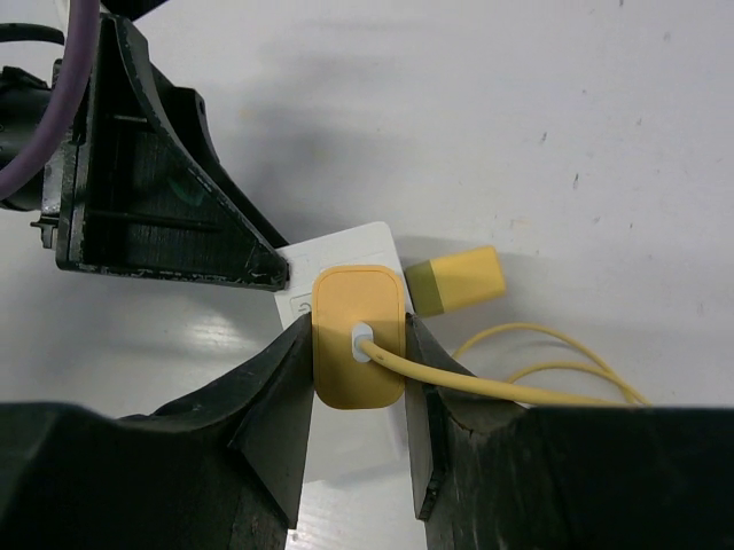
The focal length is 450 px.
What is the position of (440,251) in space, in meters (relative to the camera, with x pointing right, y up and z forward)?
(0.040, 0.013, 0.283)

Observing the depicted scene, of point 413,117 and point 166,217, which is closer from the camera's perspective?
point 166,217

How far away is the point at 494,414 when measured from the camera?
0.074 meters

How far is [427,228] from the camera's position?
0.289 metres

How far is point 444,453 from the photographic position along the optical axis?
0.061 meters

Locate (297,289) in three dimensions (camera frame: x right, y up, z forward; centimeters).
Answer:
(-3.6, -0.8, 20.5)

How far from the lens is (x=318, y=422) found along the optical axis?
0.242 meters

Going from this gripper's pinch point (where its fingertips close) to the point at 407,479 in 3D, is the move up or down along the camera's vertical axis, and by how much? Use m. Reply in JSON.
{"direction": "down", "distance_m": 0.094}

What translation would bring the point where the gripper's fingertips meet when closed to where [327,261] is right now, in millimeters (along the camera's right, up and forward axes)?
(-17, 23, 56)

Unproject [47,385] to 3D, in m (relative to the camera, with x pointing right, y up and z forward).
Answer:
(-0.210, -0.072, 0.285)

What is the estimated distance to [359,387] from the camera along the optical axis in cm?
13.8

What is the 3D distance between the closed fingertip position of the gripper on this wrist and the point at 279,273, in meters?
0.064

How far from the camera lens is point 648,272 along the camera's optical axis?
264mm

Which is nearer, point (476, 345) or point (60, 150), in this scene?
point (60, 150)

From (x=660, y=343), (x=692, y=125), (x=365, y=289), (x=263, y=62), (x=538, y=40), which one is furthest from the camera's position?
(x=263, y=62)

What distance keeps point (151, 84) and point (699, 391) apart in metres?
0.309

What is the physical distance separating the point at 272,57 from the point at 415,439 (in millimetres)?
333

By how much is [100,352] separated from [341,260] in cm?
19.1

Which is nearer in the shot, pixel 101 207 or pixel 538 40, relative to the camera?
pixel 101 207

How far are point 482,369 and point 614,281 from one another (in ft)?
0.311

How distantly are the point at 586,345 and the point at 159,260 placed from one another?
226 mm

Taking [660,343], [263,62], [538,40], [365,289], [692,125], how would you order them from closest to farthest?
[365,289], [660,343], [692,125], [538,40], [263,62]

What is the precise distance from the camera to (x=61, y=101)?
0.136m

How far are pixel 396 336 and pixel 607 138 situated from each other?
0.241 meters

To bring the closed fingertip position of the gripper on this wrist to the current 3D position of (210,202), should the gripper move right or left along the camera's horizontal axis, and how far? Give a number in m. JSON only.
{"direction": "left", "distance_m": 0.066}

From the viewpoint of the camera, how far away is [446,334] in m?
0.266

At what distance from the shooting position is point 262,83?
344mm
